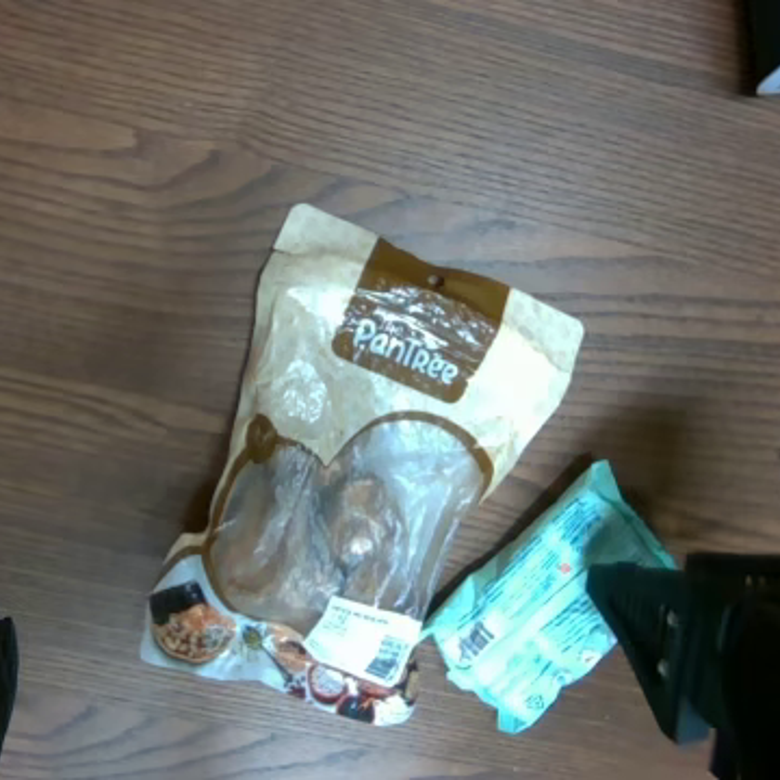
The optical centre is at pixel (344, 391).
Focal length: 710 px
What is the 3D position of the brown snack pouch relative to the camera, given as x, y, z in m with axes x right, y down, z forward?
0.032, -0.016, 0.333
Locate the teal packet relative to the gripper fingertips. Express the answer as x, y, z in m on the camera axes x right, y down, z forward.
0.088, 0.084, 0.249
